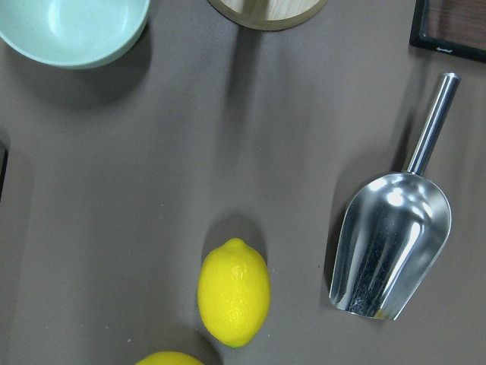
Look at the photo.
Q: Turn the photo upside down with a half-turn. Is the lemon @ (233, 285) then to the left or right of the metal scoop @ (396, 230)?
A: right
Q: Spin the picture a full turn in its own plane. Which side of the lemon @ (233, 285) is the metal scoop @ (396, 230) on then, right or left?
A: right
